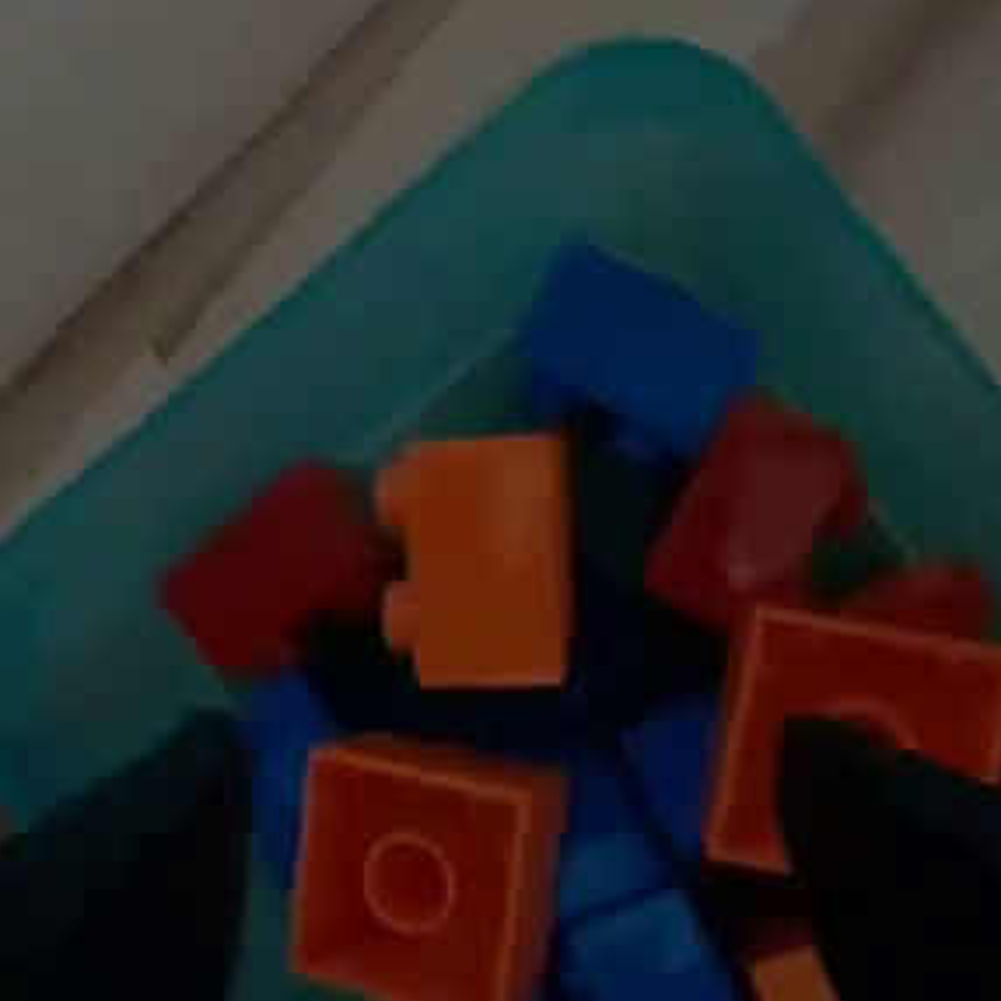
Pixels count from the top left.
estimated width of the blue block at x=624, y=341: 1.9 cm
